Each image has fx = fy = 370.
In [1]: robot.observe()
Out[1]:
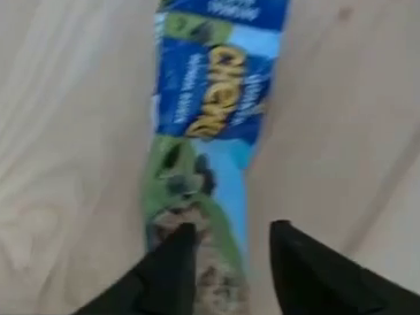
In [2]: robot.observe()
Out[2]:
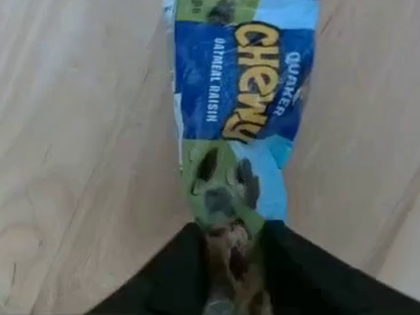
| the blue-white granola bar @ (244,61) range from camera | 8.8 centimetres |
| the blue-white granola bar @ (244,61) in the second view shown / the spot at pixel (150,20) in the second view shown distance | 4.3 centimetres |
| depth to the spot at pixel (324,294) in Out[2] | 6.7 centimetres |
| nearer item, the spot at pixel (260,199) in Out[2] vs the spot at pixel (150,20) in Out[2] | The spot at pixel (260,199) in Out[2] |
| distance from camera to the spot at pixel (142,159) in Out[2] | 12.2 centimetres |
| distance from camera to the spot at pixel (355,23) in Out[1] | 13.6 centimetres |
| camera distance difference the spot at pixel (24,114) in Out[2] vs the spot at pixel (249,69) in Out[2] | 3.0 centimetres |
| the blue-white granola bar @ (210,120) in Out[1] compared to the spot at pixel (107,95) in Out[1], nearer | The blue-white granola bar @ (210,120) in Out[1] |
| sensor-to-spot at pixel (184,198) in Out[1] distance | 11.0 centimetres |
